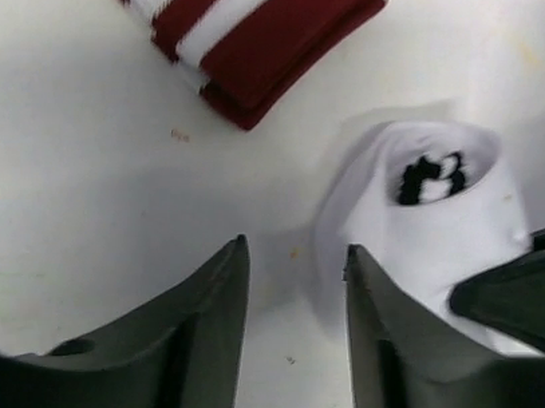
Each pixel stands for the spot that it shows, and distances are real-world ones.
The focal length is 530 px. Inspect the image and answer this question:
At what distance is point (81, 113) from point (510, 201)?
0.432 ft

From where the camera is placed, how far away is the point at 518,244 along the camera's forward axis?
16.7cm

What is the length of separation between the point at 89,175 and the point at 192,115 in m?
0.034

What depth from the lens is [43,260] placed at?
14.5 cm

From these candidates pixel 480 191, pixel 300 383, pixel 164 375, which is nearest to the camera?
pixel 164 375

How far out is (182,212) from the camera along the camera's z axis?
0.160 meters

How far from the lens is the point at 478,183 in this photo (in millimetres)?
159

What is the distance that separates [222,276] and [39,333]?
0.065 meters

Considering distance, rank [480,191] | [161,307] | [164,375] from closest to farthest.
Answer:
[164,375]
[161,307]
[480,191]

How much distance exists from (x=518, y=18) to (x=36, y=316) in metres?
0.216

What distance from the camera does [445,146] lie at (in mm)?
172

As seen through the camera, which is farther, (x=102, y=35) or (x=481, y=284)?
(x=481, y=284)

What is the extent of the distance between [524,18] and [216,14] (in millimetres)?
149

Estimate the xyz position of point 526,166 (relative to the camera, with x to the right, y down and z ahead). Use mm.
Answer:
(119, -18, 236)

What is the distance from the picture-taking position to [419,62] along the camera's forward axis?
0.641 ft

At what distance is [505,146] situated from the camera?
226 mm

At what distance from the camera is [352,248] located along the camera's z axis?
0.477 feet

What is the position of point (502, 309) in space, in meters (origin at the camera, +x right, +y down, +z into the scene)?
(0.078, 0.036, 0.173)

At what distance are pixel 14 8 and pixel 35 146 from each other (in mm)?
34

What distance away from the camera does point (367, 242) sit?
0.555ft

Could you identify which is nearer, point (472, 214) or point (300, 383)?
point (472, 214)

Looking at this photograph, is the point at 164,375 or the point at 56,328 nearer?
the point at 164,375

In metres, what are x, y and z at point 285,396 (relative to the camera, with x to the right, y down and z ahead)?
(0.005, 0.069, 0.189)
